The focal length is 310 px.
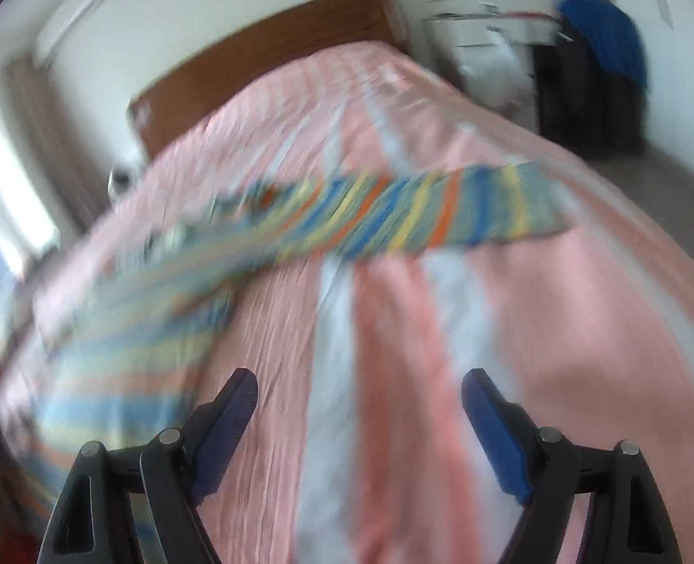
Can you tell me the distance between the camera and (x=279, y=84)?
4.010 feet

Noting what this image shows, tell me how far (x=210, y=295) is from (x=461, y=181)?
24.2cm

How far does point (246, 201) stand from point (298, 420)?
31.3 centimetres

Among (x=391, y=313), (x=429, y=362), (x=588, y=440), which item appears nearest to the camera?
(x=588, y=440)

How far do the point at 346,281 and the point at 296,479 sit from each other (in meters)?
0.14

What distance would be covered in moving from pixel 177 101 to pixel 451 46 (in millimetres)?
1611

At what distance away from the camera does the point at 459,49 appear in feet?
3.47

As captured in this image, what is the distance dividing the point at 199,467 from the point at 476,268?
0.577 feet

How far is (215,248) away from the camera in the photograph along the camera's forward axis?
0.33 metres

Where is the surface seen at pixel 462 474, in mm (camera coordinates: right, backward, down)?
(48, -102, 80)

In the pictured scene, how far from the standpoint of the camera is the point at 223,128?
1330 mm

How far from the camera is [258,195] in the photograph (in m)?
0.37

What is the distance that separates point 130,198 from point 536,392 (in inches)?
59.30

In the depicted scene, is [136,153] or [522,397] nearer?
[522,397]

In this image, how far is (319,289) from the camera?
0.720 ft

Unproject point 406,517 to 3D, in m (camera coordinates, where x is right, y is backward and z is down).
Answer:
(0.023, -0.096, 0.096)

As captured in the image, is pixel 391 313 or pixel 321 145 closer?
pixel 391 313

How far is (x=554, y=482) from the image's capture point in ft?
0.14

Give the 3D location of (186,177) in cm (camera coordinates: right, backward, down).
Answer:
(-49.1, -80.1, -32.0)

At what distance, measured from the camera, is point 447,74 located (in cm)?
133.3

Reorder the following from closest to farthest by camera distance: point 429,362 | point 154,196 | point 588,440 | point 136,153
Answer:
1. point 588,440
2. point 429,362
3. point 154,196
4. point 136,153

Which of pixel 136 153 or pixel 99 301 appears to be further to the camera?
pixel 136 153

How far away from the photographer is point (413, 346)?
0.523 feet
